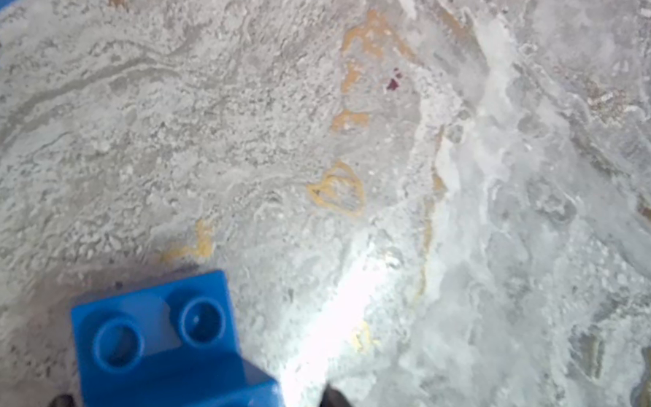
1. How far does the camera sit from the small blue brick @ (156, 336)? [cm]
9.2 cm.
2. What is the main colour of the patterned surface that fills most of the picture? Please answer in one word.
Grey
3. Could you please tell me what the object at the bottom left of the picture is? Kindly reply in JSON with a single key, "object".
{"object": "toy building brick"}
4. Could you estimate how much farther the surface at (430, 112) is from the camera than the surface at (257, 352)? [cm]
3.1 cm.
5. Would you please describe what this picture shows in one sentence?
A blue toy building brick with round studs sits at the lower left on a shiny grey and white marbled surface with orange-tan markings and a bright reflection of light.
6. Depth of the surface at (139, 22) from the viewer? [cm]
11.6 cm.
